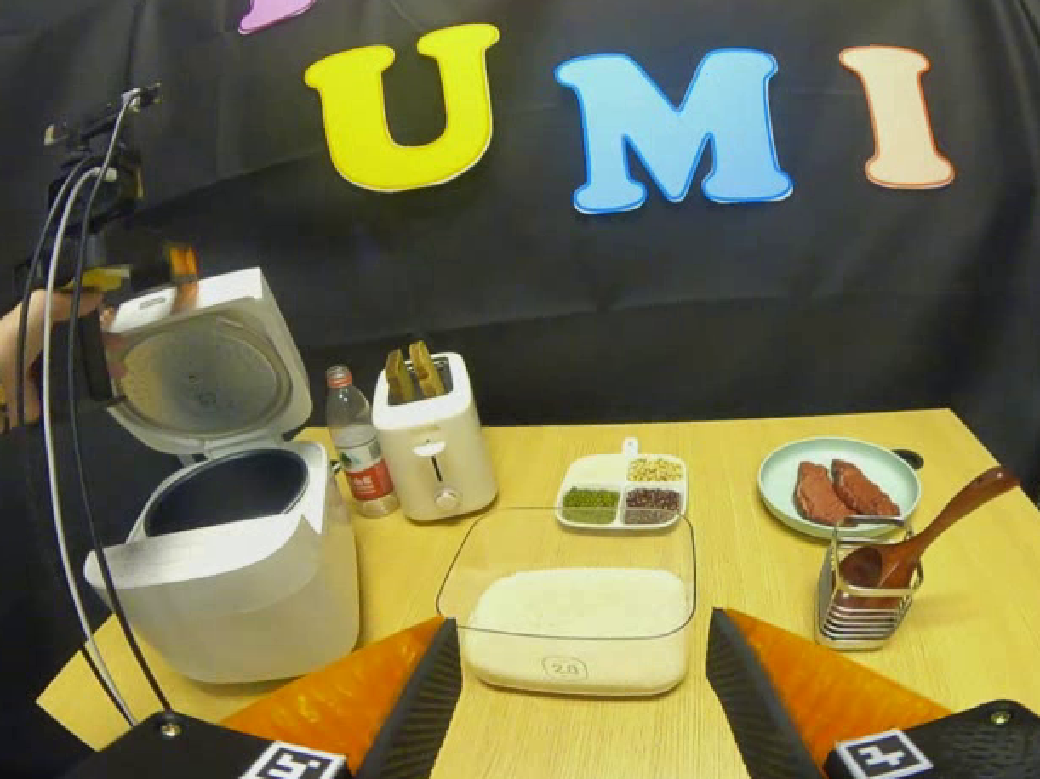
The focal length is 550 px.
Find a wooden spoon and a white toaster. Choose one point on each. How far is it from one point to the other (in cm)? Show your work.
Wooden spoon: pixel (877, 567), depth ~ 37.4 cm
White toaster: pixel (429, 426), depth ~ 58.8 cm
Difference across the image ~ 42.2 cm
Depth difference = 58.8 - 37.4 = 21.4 cm
Distance = sqrt(difference across the image**2 + depth difference**2) = sqrt(42.2**2 + 21.4**2) = 47.3 cm
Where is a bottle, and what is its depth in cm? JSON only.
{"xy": [354, 434], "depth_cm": 60.5}
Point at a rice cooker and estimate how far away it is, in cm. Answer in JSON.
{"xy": [234, 562], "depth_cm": 33.5}
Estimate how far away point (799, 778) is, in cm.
6.6
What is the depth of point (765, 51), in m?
0.65
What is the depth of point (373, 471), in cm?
62.9
